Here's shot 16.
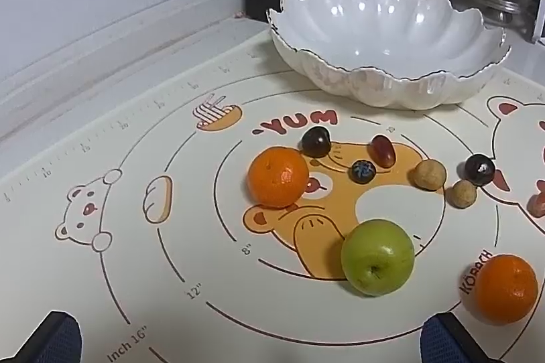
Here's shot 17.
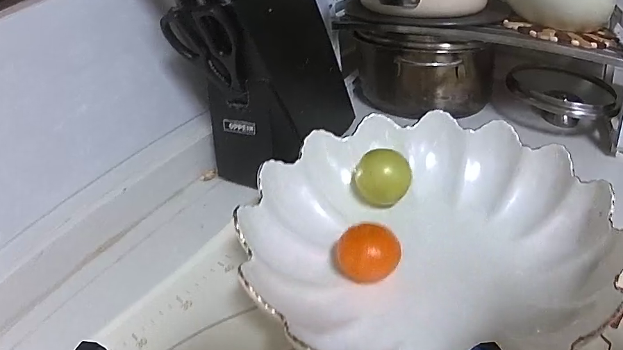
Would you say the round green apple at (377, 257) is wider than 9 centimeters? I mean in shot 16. no
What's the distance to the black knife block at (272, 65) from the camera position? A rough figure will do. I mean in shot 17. Estimated at 37 centimeters.
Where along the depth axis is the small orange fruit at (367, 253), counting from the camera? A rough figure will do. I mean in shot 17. 30 centimeters.
